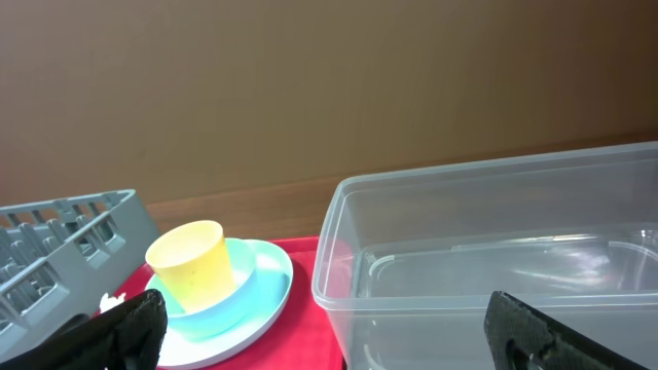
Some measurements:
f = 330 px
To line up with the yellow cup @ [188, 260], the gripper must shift left.
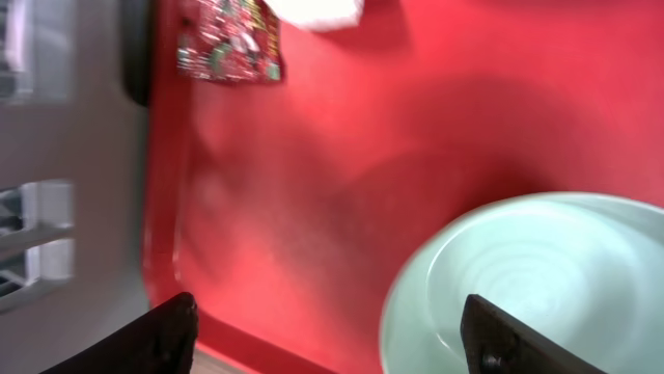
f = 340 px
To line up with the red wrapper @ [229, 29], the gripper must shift left.
